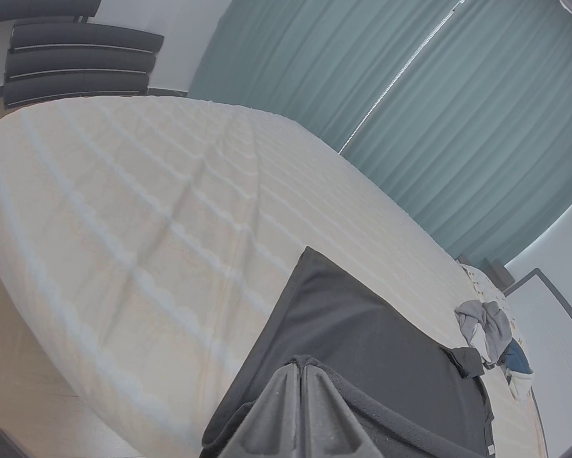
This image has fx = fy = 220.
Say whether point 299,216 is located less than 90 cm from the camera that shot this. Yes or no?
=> yes
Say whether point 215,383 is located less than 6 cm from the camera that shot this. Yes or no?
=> no
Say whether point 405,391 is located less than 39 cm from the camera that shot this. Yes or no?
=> yes
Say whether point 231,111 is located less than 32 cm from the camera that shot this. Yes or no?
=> no
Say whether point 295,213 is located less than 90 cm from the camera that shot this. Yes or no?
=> yes
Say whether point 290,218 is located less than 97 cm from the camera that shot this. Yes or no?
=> yes
